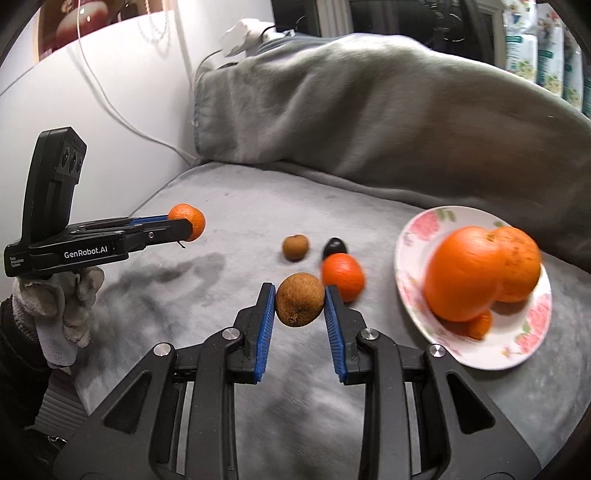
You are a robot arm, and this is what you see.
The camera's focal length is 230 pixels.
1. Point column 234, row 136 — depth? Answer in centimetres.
approximately 38.1 centimetres
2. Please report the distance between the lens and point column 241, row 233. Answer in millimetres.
approximately 272 millimetres
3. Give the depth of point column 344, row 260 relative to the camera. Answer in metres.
approximately 0.177 metres
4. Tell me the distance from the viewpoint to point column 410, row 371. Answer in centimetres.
approximately 6.0 centimetres
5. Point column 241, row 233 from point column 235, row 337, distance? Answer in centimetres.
approximately 20.7 centimetres
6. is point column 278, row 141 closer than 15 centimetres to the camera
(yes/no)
no
